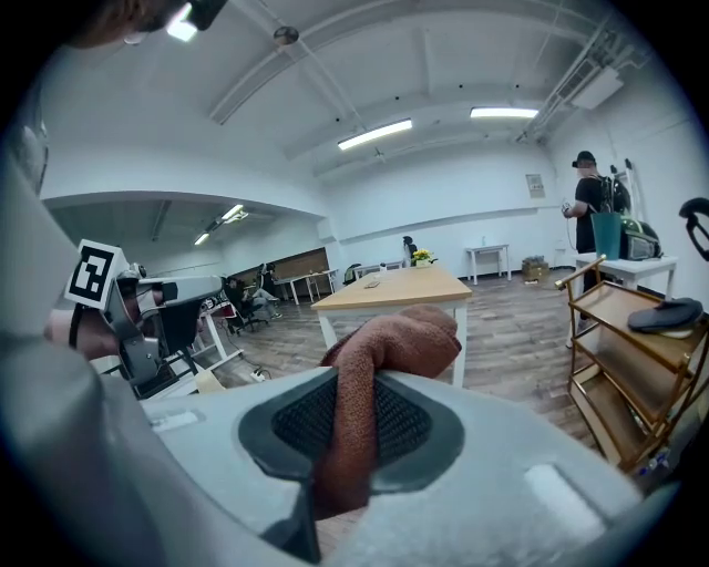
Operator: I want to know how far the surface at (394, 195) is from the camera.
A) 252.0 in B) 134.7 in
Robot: B) 134.7 in
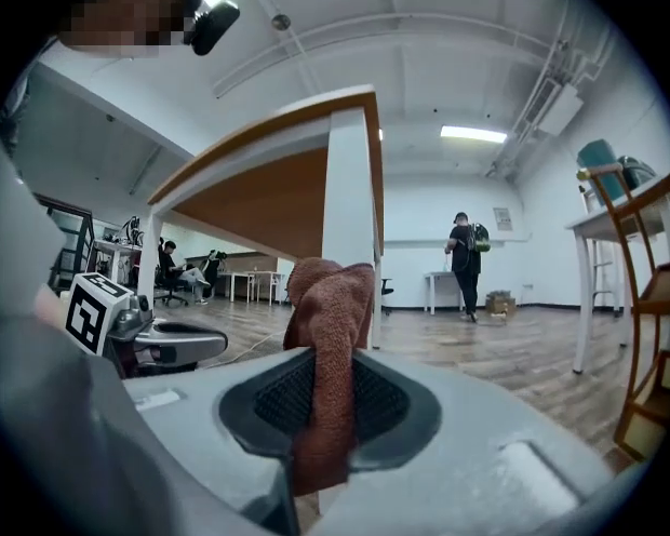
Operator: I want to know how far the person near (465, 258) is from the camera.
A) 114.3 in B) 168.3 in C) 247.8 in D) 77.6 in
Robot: D) 77.6 in
